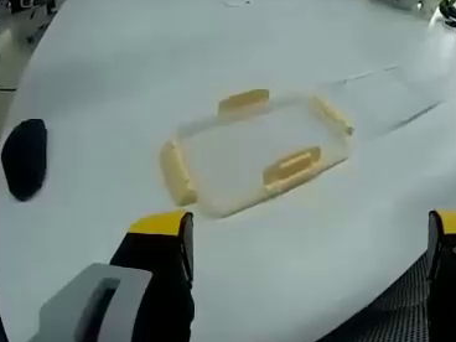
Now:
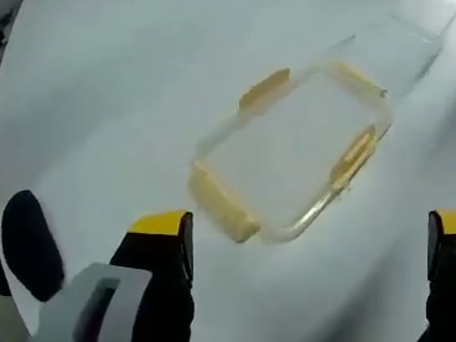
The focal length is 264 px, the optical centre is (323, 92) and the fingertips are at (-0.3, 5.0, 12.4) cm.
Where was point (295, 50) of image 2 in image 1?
[288, 80]
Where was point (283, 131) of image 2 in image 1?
[249, 138]
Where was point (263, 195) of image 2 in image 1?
[212, 177]
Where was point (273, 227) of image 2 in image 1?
[211, 204]
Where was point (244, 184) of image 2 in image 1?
[201, 166]
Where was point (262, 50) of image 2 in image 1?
[260, 73]
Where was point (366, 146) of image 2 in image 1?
[307, 164]
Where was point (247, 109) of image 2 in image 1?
[226, 113]
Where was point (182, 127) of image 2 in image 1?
[173, 113]
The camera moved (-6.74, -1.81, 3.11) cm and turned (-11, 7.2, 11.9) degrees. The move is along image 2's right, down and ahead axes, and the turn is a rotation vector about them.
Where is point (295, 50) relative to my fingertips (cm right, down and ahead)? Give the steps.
In image 1: (288, 80)
Lens distortion: small
Without the rotation = (288, 80) rotated by (11, -7.2, -11.9) degrees = (245, 39)
Parallax in x = 245 - 295 = -50 px
Pixels from centre = 245 - 323 = -78 px
Depth = (focal length · move right - pixels from centre · move ahead) / parallax = (264 · (-6.74) - (-78) · 3.11) / (-50) = (-1779.36 - (-242.58)) / (-50) = -1536.78 / (-50) = 30.7 cm
Right of the camera = (x - centre x) · depth / focal length = (295 - 323) · 30.7 / 264 = -3.3 cm
Down from the camera = (y - centre y) · depth / focal length = (50 - 92) · 30.7 / 264 = -4.9 cm
From the fingertips = (right, down, depth) - fingertips = (-3.3, -4.9, 30.7) - (-0.3, 5.0, 12.4) = (-3.0, -9.9, 18.3) cm
Between the fingers? no
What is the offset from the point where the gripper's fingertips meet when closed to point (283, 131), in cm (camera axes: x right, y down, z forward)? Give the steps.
In image 1: (249, 138)
Lens distortion: small
Without the rotation = (249, 138) rotated by (11, -7.2, -11.9) degrees = (220, 106)
Parallax in x = 220 - 283 = -63 px
Pixels from centre = 220 - 323 = -103 px
Depth = (focal length · move right - pixels from centre · move ahead) / parallax = (264 · (-6.74) - (-103) · 3.11) / (-63) = (-1779.36 - (-320.33)) / (-63) = -1459.03 / (-63) = 23.2 cm
Right of the camera ≈ -3.6 cm
Down from the camera ≈ 3.6 cm
From the fingertips = (right, down, depth) - fingertips = (-3.6, 3.6, 23.2) - (-0.3, 5.0, 12.4) = (-3.3, -1.4, 10.8) cm
Between the fingers? no
